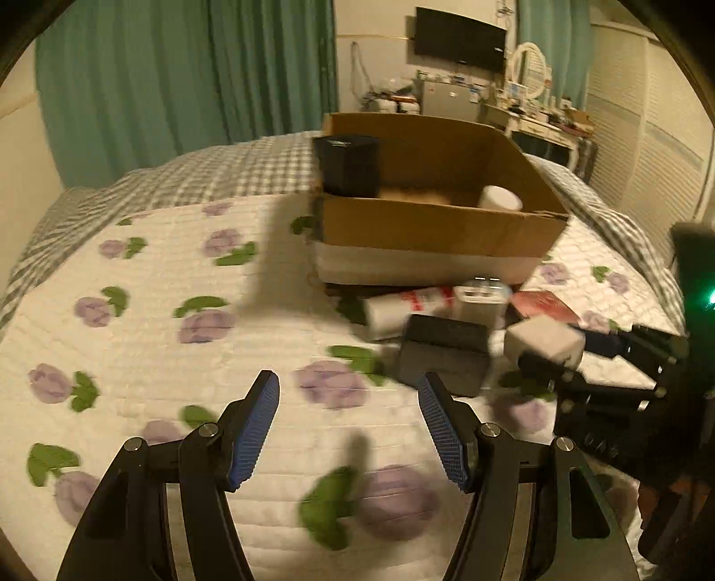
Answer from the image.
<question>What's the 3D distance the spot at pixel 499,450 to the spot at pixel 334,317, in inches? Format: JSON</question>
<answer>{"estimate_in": 7.1}</answer>
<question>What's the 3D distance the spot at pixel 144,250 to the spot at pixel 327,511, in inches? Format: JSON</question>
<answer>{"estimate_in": 13.3}</answer>
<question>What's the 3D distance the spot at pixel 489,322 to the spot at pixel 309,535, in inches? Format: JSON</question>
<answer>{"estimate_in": 7.5}</answer>
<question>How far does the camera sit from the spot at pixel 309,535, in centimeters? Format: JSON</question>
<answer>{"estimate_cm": 10.5}</answer>
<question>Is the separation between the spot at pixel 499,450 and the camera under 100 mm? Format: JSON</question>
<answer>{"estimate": true}</answer>
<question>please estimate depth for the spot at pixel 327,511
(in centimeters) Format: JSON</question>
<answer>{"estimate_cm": 11.4}</answer>
